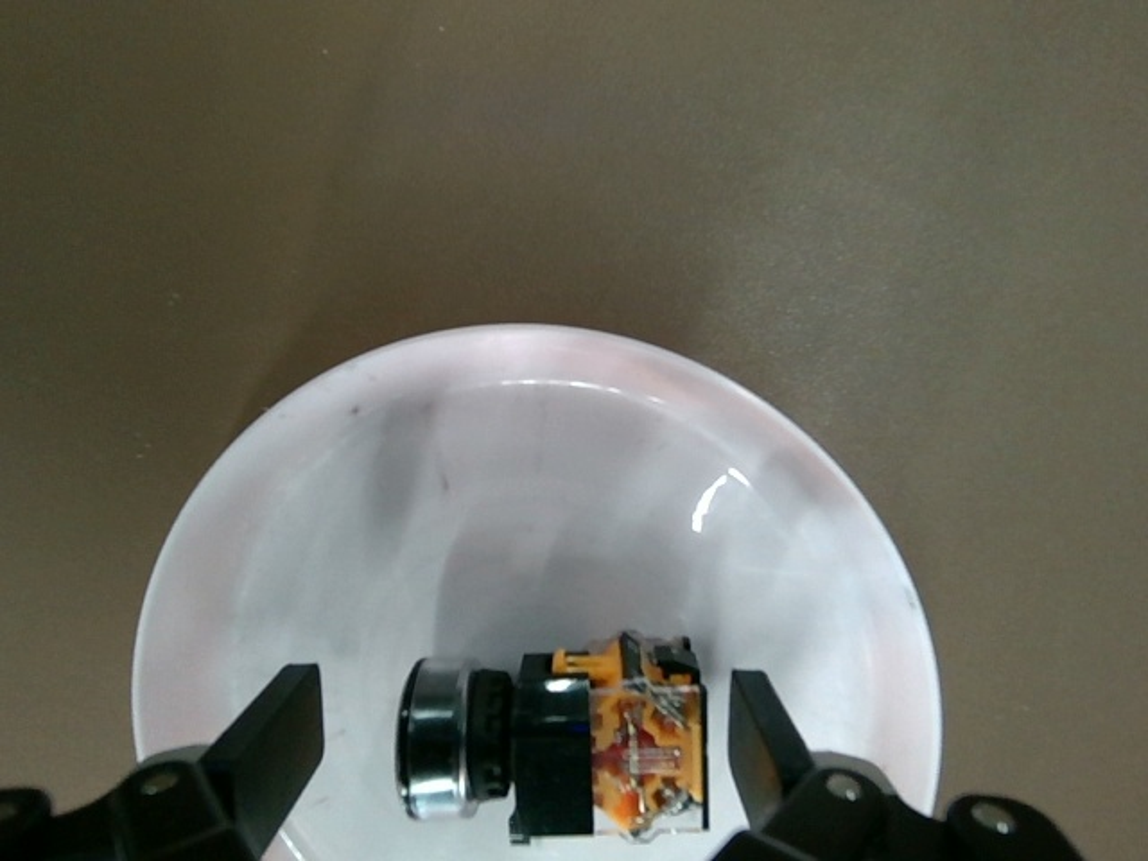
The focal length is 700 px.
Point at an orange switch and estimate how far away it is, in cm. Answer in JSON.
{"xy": [574, 741], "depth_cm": 14.7}
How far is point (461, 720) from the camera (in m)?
0.151
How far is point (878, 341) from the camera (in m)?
0.163
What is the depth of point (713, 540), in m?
0.168
